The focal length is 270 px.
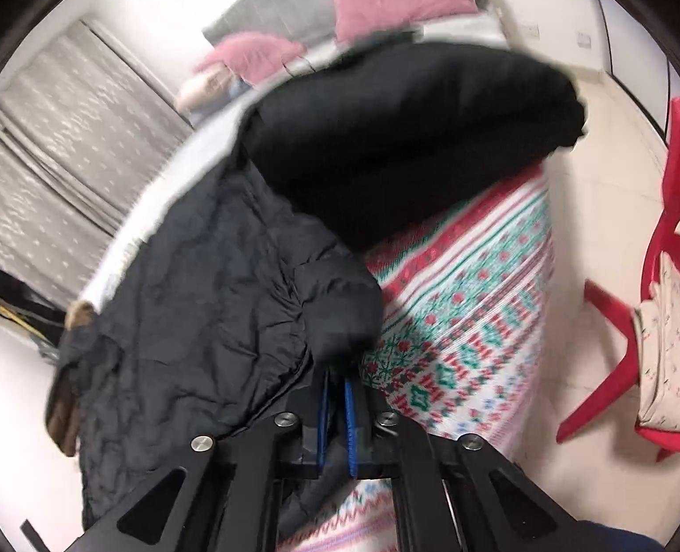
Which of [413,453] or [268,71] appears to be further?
[268,71]

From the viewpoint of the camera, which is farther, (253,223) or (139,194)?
(139,194)

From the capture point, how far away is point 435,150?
0.167 m

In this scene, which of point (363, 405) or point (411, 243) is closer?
point (363, 405)

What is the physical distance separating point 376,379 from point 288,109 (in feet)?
0.567

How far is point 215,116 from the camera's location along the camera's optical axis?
4.498ft

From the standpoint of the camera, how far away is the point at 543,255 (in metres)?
0.149

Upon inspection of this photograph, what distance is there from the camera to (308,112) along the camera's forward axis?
0.146m

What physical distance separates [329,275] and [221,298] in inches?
4.79

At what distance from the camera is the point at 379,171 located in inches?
6.89

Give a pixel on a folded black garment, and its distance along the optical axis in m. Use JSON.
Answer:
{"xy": [416, 132], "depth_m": 0.157}

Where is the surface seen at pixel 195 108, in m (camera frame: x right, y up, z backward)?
(-0.974, 1.169, -1.429)

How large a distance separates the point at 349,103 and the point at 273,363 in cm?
16.4

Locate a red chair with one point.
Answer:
(651,257)

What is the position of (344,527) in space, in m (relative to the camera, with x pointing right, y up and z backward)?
(0.002, -0.139, -0.104)

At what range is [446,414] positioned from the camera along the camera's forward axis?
12.3 cm

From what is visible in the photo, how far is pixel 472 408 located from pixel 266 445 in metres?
0.108

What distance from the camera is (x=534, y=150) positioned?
163mm

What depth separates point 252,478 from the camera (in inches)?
1.91
